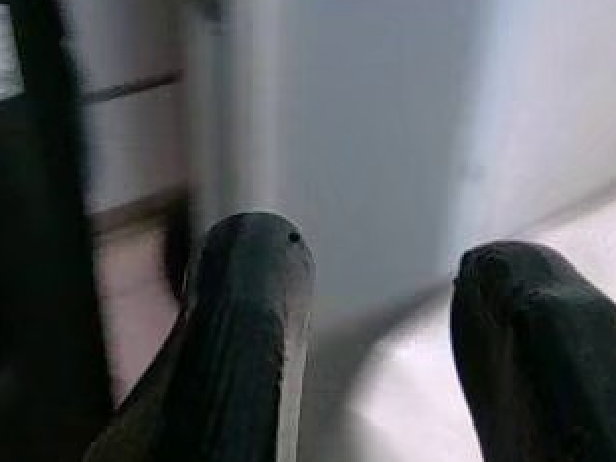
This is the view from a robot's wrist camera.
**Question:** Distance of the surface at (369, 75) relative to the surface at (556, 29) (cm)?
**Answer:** Somewhere around 7 cm.

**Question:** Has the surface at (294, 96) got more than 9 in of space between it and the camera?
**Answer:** Yes.

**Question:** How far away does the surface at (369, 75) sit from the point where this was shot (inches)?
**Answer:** Close to 13 in.

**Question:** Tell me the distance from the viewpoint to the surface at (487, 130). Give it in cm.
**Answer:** I'd estimate 31 cm.

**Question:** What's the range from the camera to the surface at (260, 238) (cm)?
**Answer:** Looks like 9 cm.

